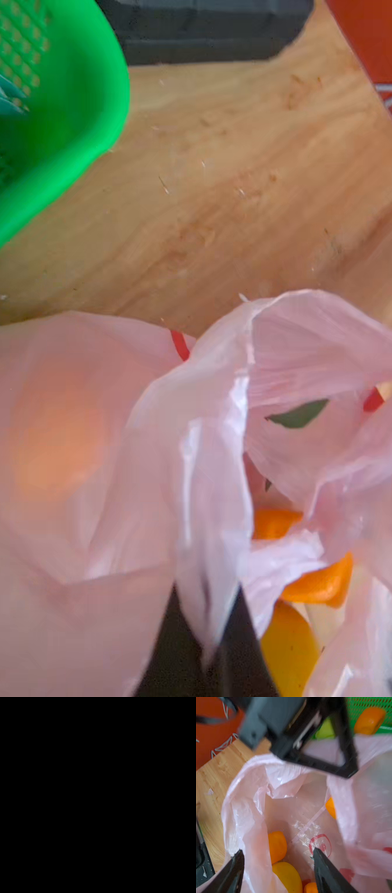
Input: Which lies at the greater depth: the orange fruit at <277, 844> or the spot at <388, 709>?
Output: spot at <388, 709>
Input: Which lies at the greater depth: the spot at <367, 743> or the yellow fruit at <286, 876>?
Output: yellow fruit at <286, 876>
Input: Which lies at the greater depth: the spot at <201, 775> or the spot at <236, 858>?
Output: spot at <201, 775>
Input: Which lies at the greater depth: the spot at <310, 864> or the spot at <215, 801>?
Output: spot at <215, 801>
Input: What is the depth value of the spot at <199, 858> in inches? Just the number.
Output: 10.7
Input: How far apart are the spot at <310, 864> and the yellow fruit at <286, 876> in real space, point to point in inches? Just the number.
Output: 3.2
